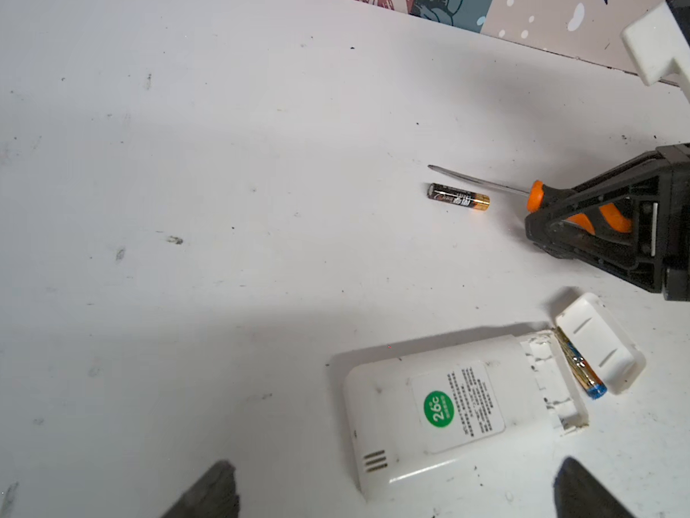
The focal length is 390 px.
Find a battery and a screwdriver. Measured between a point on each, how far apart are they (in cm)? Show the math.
Battery: pixel (447, 194), depth ≈ 26.5 cm
Screwdriver: pixel (618, 223), depth ≈ 22.7 cm
Gap in the image plane ≈ 9.8 cm
Depth gap = 26.5 − 22.7 = 3.8 cm
Distance = √(gap in the image plane² + depth gap²) = √(9.8² + 3.8²) = 10.5 cm
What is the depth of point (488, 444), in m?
0.176
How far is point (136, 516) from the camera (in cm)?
14.1
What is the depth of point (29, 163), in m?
0.192
